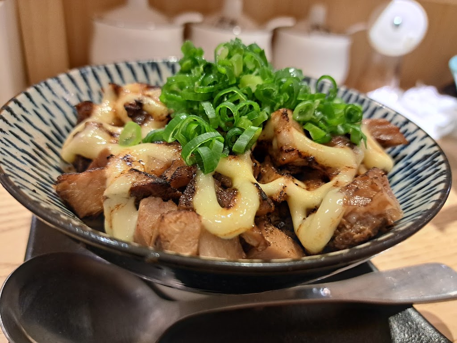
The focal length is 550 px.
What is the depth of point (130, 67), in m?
0.26
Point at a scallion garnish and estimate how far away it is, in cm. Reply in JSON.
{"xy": [243, 104], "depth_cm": 19.1}
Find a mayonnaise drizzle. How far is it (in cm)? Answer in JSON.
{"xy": [228, 167], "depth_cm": 18.0}
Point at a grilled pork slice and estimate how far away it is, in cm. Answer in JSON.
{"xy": [366, 210], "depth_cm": 17.5}
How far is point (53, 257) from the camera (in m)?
0.19
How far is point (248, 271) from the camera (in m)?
0.15
